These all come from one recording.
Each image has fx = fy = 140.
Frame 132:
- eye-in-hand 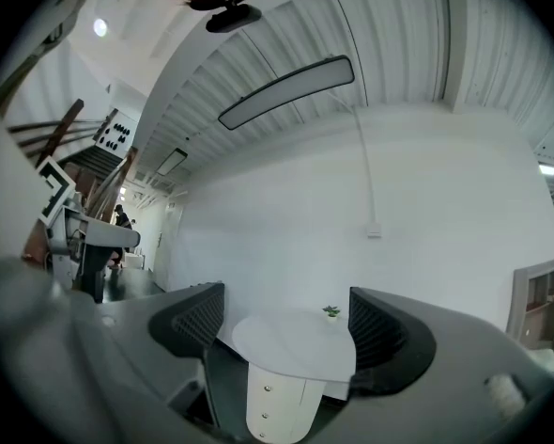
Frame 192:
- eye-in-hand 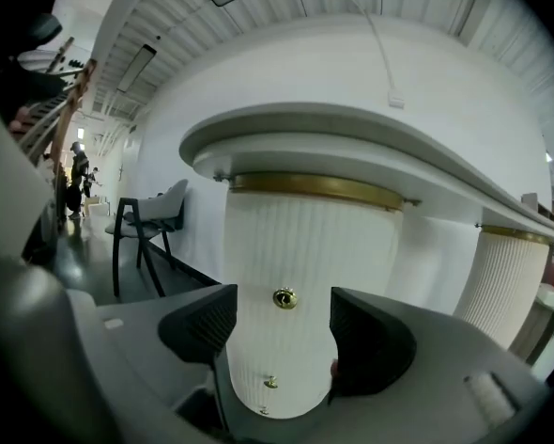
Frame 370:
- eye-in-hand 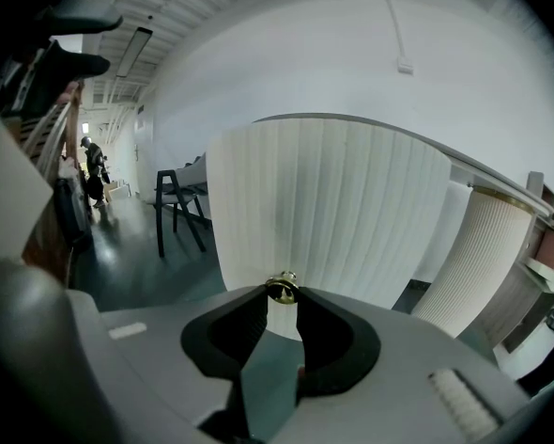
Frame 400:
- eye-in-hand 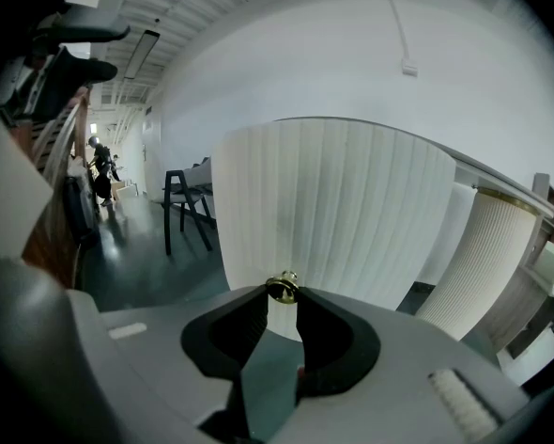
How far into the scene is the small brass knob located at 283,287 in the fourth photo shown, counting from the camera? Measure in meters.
Estimated at 0.10 metres.
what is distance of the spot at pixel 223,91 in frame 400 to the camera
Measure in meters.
Roughly 0.92 metres from the viewpoint.
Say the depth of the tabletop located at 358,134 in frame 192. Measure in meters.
Looks like 0.08 metres.
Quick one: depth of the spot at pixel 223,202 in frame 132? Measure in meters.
About 1.75 metres.
